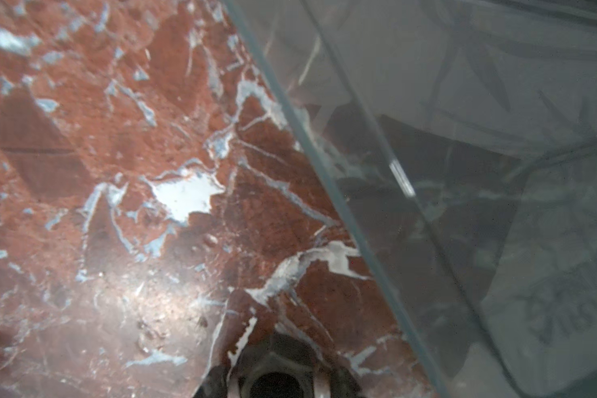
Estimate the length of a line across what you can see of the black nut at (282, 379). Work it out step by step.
Actual span ≈ 2.3 cm
Edges: (238, 379), (313, 379)
Span in the image = 313 - 238 = 75 px
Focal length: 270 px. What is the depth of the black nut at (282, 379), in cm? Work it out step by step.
Distance from the camera = focal length · actual span / span in the image = 270 · 2.3 / 75 = 8.3 cm
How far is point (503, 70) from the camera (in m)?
0.076
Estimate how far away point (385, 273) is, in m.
0.090
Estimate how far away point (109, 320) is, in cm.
9.5
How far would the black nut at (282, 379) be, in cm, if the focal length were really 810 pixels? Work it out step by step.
Distance from the camera = focal length · actual span / span in the image = 810 · 2.3 / 75 = 24.8 cm
